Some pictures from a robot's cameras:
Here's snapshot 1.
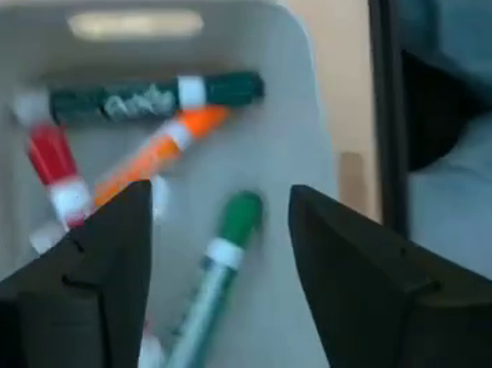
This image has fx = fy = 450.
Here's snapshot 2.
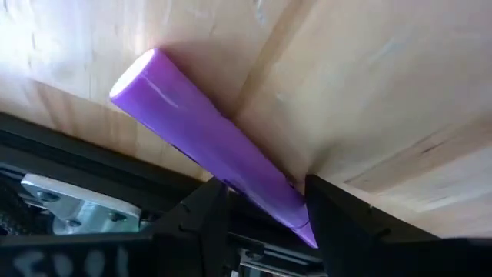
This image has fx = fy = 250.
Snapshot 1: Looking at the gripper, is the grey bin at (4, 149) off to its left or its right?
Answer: left
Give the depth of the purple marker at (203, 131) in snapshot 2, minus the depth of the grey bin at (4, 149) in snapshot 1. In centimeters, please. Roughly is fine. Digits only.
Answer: -14
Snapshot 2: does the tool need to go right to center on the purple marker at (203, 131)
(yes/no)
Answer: No.
